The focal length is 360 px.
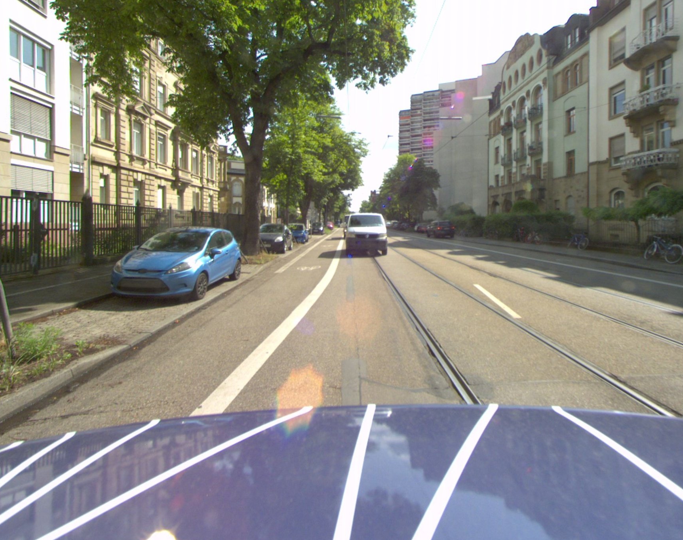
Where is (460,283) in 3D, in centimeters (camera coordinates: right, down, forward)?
(316, 34, 929)

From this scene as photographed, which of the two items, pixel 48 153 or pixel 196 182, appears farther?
pixel 196 182

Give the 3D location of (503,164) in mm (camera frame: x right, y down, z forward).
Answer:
(18172, -11659, 37526)

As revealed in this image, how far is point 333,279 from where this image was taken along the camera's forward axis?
10.7 meters

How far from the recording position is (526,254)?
1718 cm

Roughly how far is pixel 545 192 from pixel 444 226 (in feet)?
30.4

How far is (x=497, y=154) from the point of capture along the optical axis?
41.9 meters

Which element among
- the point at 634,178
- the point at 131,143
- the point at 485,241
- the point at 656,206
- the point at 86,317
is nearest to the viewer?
the point at 86,317

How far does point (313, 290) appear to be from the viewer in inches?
351

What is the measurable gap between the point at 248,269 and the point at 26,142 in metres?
12.5

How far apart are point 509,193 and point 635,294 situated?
29.3m

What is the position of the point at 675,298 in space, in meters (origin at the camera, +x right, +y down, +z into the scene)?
(7.45, 0.64, 7.51)

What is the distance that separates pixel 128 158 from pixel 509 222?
86.1 feet

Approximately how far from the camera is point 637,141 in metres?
19.9

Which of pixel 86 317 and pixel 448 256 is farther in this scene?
pixel 448 256

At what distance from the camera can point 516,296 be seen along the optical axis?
7.69 meters

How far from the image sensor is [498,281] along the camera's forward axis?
957 centimetres

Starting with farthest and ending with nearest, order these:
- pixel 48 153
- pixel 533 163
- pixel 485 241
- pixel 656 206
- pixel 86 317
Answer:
1. pixel 533 163
2. pixel 485 241
3. pixel 48 153
4. pixel 656 206
5. pixel 86 317

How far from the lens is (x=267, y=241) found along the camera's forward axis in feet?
57.0

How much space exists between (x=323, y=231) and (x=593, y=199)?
2851 cm

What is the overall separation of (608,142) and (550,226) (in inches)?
275

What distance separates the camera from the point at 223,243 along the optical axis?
30.3 ft
